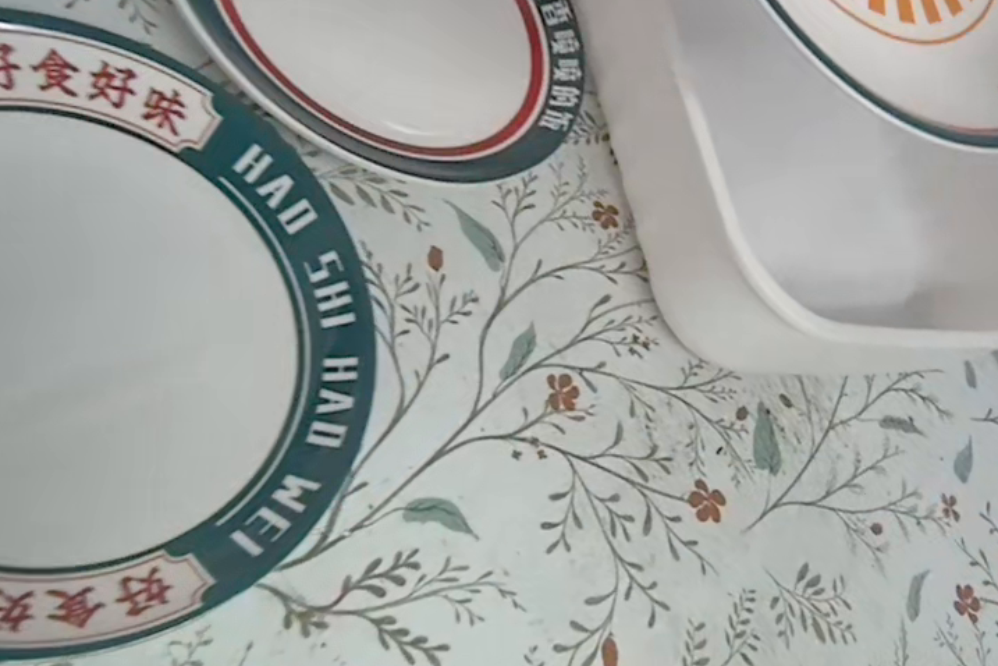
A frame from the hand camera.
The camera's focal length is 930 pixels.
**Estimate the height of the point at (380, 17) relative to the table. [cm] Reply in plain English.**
Its height is 0.0 centimetres.

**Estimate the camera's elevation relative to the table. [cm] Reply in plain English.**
The camera is at 28.6 centimetres.

